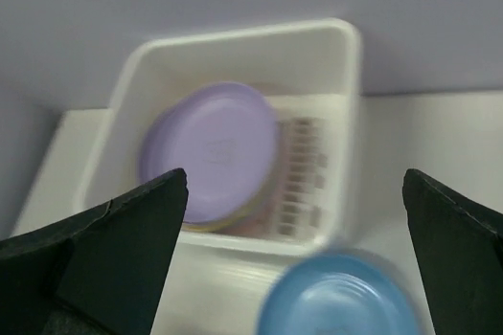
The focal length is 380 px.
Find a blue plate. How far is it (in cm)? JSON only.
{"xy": [337, 312], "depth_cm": 46.5}
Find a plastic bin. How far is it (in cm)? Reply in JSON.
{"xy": [349, 65], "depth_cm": 41.5}
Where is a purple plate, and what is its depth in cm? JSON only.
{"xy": [211, 151], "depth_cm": 51.0}
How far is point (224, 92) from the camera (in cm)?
53.8
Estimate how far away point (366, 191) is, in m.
0.52
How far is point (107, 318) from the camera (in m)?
0.09
